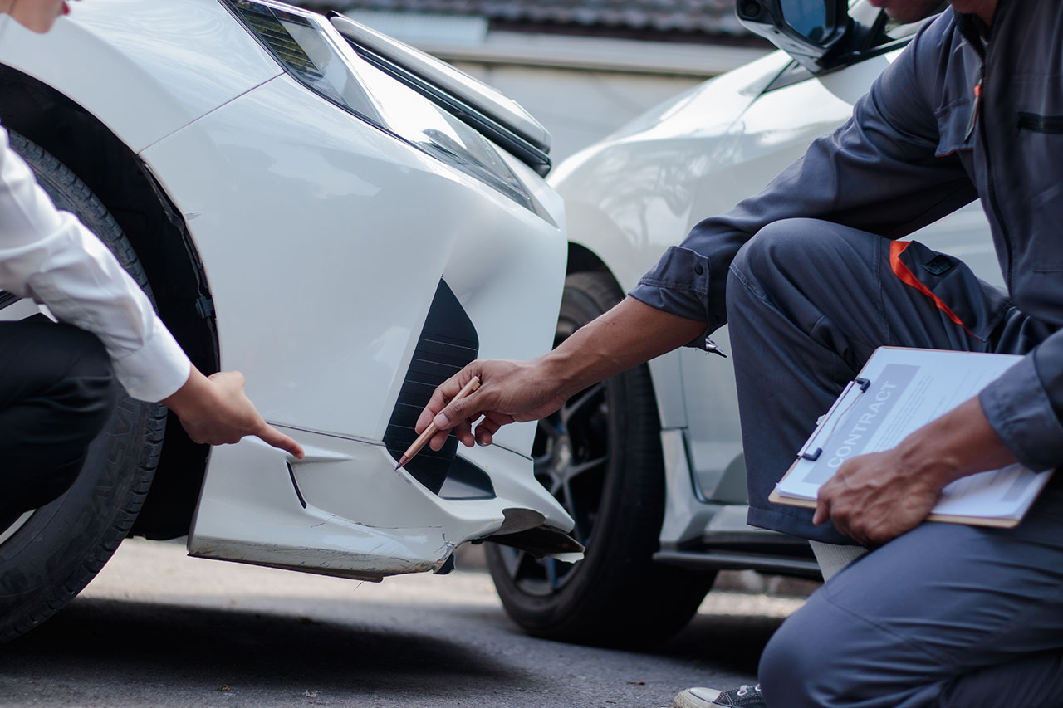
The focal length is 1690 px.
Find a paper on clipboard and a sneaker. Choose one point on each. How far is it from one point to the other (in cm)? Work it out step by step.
Paper on clipboard: at (903, 412), depth ≈ 184.5 cm
Sneaker: at (720, 697), depth ≈ 207.6 cm
Offset in the image plane ≈ 39.8 cm
Depth offset = 207.6 − 184.5 = 23.1 cm
Distance = √(offset in the image plane² + depth offset²) = √(39.8² + 23.1²) = 46.0 cm
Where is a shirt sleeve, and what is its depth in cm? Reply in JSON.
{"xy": [831, 184], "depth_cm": 213.2}
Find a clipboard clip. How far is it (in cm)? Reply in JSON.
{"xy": [815, 436], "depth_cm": 190.2}
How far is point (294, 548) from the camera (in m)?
2.09
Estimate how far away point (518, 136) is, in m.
2.56
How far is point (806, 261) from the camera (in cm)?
202.4
